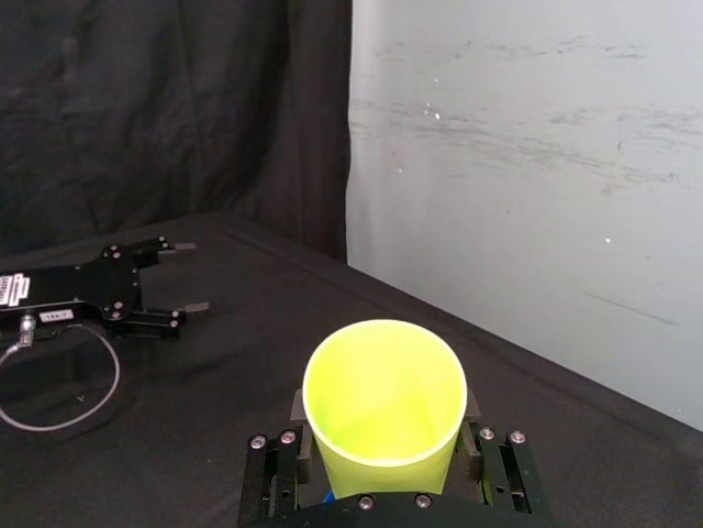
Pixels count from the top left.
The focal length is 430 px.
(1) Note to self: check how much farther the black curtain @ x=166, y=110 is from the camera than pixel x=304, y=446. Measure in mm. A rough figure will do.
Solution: 559 millimetres.
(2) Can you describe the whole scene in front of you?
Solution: My gripper is at the bottom of the view, around a bright yellow-green cup, above a surface covered in black cloth. Another black robotic gripper with a looping cable reaches in from the left. Behind them are a dark curtain and a pale grey panel with scuff marks.
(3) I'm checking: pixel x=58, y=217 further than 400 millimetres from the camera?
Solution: Yes.
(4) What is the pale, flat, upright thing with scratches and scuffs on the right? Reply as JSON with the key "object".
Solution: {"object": "wall or panel"}
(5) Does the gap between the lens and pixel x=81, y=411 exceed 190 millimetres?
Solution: Yes.
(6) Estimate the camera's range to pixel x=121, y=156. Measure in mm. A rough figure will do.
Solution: 705 millimetres.
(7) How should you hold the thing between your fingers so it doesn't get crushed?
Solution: Gently, by its sides, with light pressure.
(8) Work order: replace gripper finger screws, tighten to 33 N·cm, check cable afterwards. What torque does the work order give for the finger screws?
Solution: 33 N·cm
